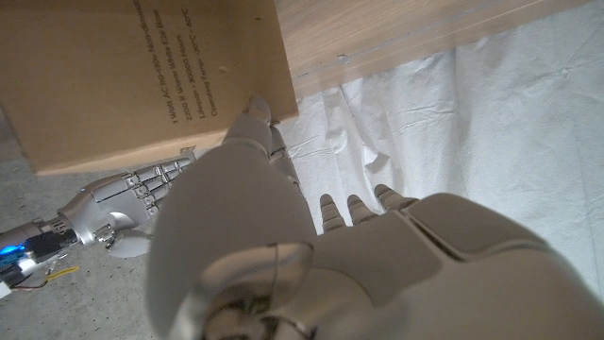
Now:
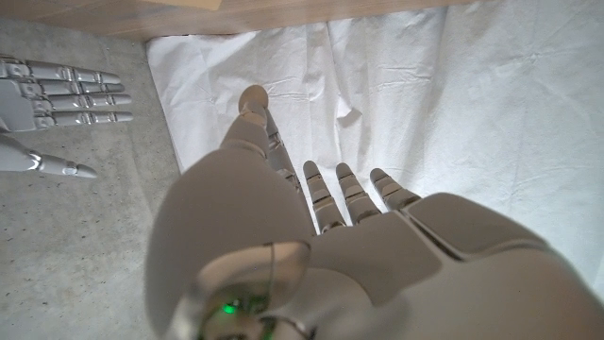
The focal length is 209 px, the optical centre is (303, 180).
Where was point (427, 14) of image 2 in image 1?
[436, 56]
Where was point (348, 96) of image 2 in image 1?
[372, 143]
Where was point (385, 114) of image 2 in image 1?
[413, 153]
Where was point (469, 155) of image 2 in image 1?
[519, 179]
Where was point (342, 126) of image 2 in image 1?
[371, 172]
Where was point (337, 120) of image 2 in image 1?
[365, 167]
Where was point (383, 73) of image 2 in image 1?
[403, 116]
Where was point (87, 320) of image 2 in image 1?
out of view
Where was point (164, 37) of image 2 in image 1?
hidden
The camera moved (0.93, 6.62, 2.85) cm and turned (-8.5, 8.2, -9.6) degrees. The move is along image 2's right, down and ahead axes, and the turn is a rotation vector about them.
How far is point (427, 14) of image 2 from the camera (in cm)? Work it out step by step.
In image 1: (436, 56)
Lens distortion: small, but non-square pixels can throw off triangulation
Depth ≈ 55.1 cm
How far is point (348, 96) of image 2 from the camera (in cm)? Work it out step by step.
In image 1: (372, 143)
Lens distortion: small, but non-square pixels can throw off triangulation
Depth ≈ 68.7 cm
